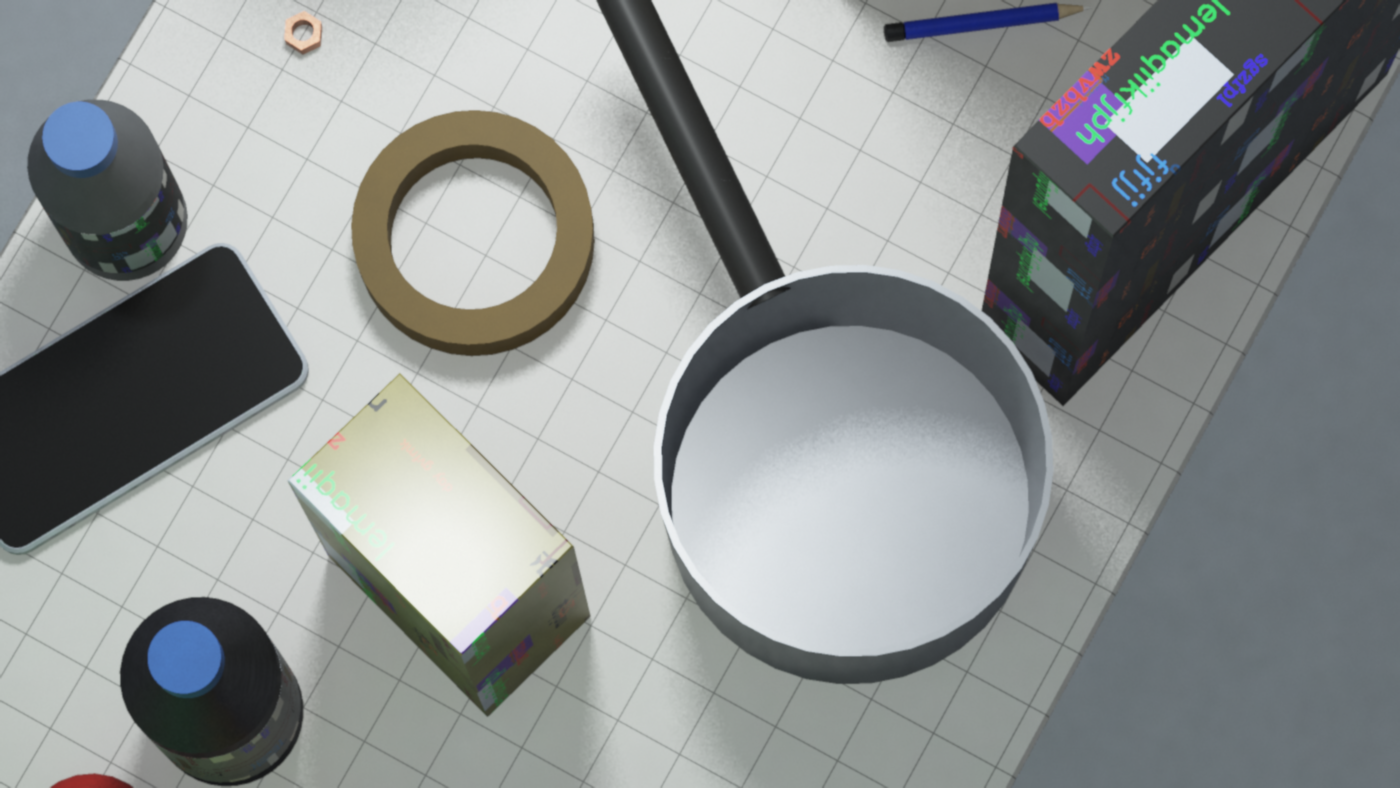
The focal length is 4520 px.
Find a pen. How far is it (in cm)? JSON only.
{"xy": [979, 21], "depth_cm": 205.1}
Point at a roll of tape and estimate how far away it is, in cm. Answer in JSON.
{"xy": [438, 151], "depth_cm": 202.6}
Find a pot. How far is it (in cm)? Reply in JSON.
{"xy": [835, 436], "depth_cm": 201.5}
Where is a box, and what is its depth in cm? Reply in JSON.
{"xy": [443, 544], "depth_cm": 183.4}
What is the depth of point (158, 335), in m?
2.026
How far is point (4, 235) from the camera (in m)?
2.958
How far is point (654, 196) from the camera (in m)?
2.045
